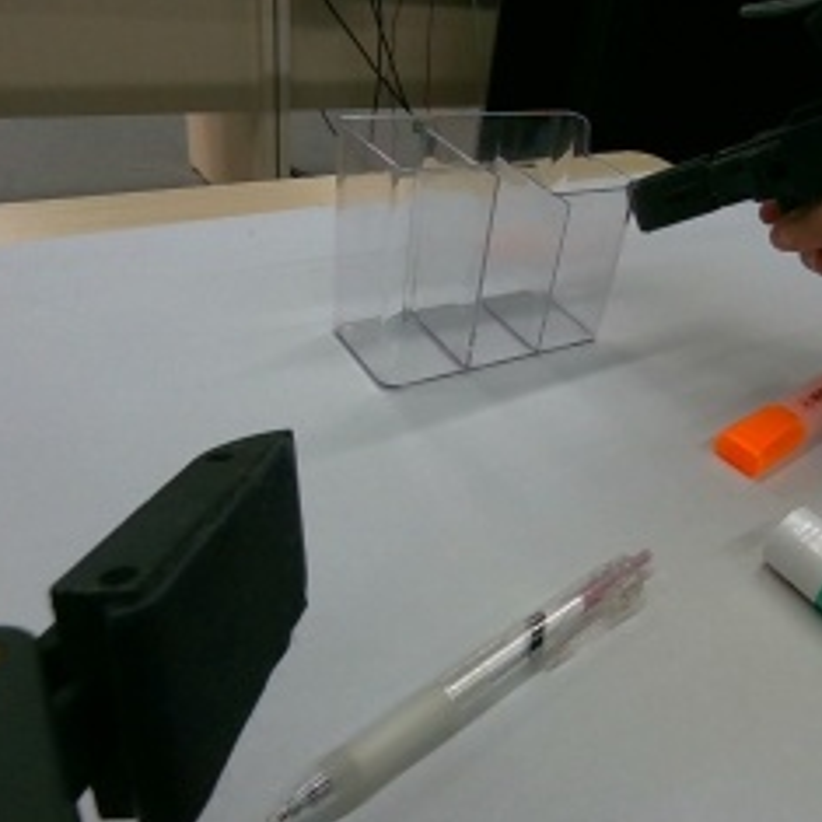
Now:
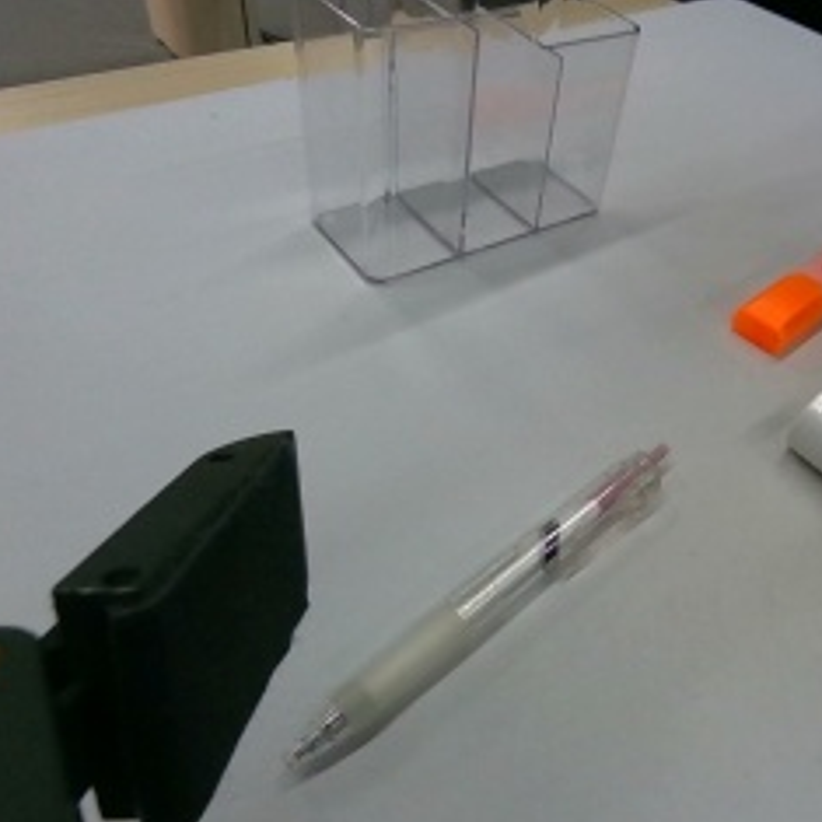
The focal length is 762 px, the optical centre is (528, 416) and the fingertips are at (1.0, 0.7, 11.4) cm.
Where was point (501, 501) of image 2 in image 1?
[492, 593]
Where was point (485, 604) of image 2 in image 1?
[472, 685]
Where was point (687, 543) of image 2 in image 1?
[666, 644]
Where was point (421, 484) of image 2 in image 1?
[417, 571]
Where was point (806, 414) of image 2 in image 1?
[780, 530]
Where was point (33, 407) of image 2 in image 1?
[59, 476]
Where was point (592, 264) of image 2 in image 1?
[588, 385]
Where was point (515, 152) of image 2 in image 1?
[523, 283]
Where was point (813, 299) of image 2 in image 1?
[789, 429]
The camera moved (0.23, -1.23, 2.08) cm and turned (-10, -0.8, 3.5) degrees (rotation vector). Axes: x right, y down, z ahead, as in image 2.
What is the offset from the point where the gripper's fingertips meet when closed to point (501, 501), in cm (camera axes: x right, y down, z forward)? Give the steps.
Same point in image 1: (492, 593)
Lens distortion: small
With the camera's turn undone = (492, 593) rotated by (10, 0.8, -3.5) degrees = (510, 458)
Shift in y = 458 - 501 = -43 px
Pixels from centre = 458 - 416 = 42 px
Depth = (focal length * move down - pixels from centre * move ahead) / shift = (762 * (-1.23) - 42 * 2.08) / (-43) = (-937.26 - 87.36) / (-43) = -1024.62 / (-43) = 23.8 cm
Right of the camera = (x - centre x) * depth / focal length = (501 - 528) * 23.8 / 762 = -0.8 cm
Down from the camera = (y - centre y) * depth / focal length = (501 - 416) * 23.8 / 762 = 2.7 cm
Offset = (right, down, depth) - fingertips = (-0.8, 2.7, 23.8) - (1.0, 0.7, 11.4) = (-1.8, 2.0, 12.4) cm
Between the fingers? no
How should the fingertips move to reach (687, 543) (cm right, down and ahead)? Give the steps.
Same point in image 1: (666, 644)
Lens distortion: small
With the camera's turn undone = (666, 644) rotated by (10, 0.8, -3.5) degrees = (681, 497)
Shift in y = 497 - 543 = -46 px
Pixels from centre = 497 - 416 = 81 px
Depth = (focal length * move down - pixels from centre * move ahead) / shift = (762 * (-1.23) - 81 * 2.08) / (-46) = (-937.26 - 168.48) / (-46) = -1105.74 / (-46) = 24.0 cm
Right of the camera = (x - centre x) * depth / focal length = (687 - 528) * 24.0 / 762 = 5.0 cm
Down from the camera = (y - centre y) * depth / focal length = (543 - 416) * 24.0 / 762 = 4.0 cm
Offset = (right, down, depth) - fingertips = (5.0, 4.0, 24.0) - (1.0, 0.7, 11.4) = (4.0, 3.3, 12.6) cm
Between the fingers? no
